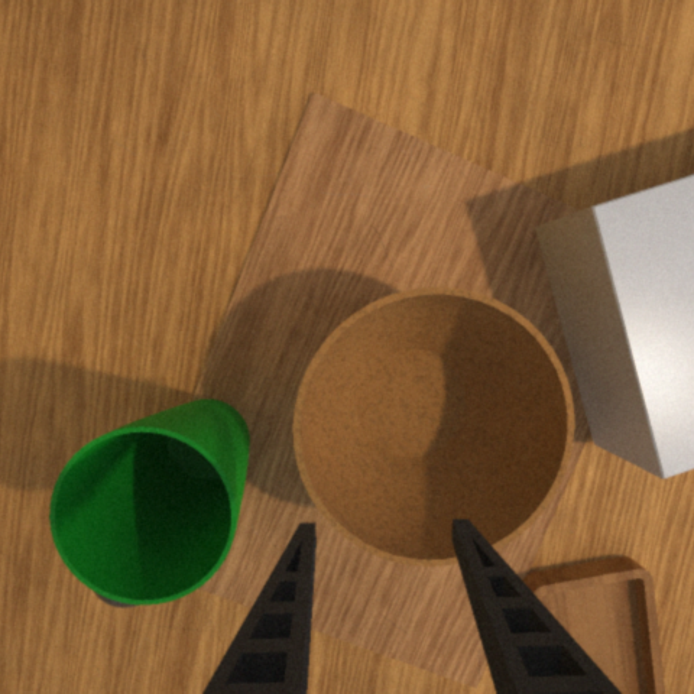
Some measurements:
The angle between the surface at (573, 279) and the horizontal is 90 deg.
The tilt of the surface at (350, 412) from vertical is 46 deg.
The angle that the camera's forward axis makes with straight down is 6 deg.
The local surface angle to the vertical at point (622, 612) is 90 deg.
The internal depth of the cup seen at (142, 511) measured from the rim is 0.104 m.
